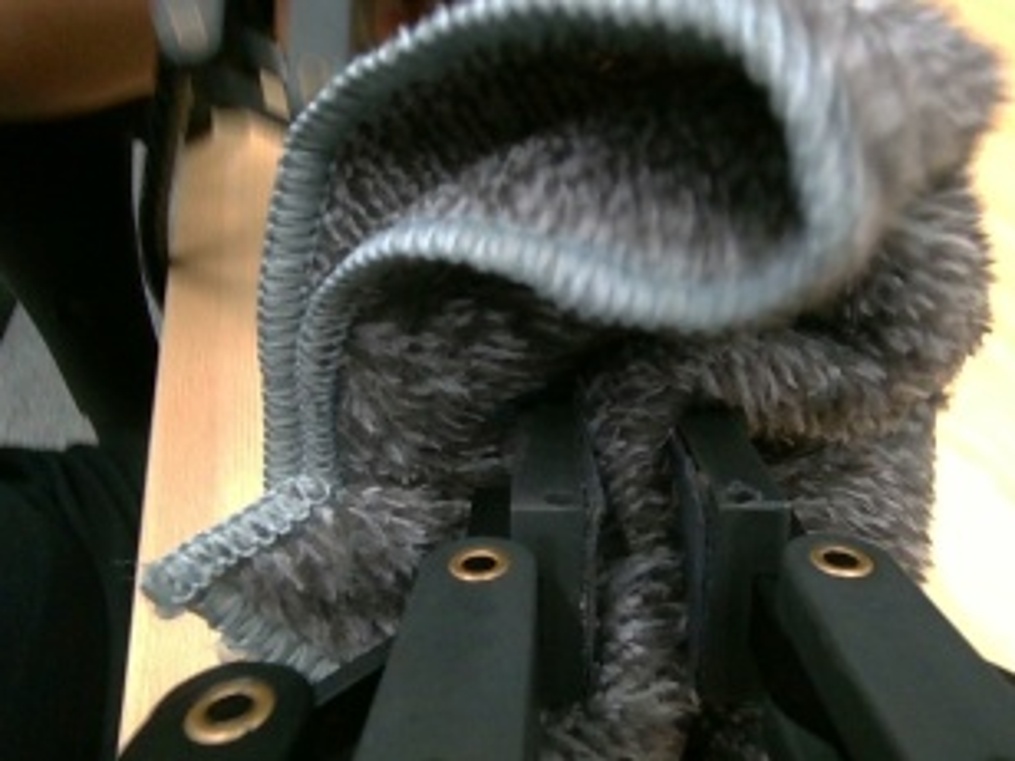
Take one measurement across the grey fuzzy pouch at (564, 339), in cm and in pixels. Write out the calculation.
Physical size ~ 10.1 cm
Edges: (268, 242), (932, 460)
Size in the image = sqrt((932 - 268)**2 + (460 - 242)**2) = 699 px
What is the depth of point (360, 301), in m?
0.091
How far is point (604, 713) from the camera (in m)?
0.083
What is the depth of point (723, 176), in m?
0.074
